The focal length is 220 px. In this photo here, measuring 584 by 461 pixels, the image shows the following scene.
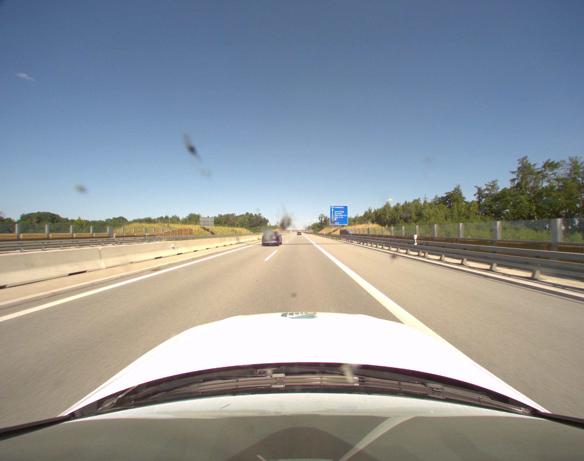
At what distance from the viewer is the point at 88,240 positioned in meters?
21.7

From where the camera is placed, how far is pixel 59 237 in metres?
20.0

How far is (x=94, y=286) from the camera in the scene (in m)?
6.28

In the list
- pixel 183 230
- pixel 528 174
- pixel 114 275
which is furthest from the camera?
pixel 528 174

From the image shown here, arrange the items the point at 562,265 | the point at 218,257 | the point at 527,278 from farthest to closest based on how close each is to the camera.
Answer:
the point at 218,257 → the point at 527,278 → the point at 562,265

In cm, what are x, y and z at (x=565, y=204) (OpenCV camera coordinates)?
(7747, -691, 6282)

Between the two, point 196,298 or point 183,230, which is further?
point 183,230

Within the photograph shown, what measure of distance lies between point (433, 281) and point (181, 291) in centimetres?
694

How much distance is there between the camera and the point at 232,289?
582cm

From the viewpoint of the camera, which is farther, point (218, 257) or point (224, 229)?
point (224, 229)

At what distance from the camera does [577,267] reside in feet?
16.6

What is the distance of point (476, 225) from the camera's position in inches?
2441

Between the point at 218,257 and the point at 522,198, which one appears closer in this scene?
the point at 218,257

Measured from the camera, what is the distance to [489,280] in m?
6.40

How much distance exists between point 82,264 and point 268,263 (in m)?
6.70

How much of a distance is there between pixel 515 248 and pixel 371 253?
708cm

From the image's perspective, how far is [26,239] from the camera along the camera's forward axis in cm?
1762

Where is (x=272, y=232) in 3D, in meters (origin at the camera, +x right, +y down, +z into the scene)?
(-2.28, 0.35, 20.64)

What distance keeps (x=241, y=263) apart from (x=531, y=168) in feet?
369

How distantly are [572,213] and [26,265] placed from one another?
10230 centimetres

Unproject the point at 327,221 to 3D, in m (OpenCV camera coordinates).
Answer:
(9.28, -2.26, 63.76)

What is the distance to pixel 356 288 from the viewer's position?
5726 millimetres

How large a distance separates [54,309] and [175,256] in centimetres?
781
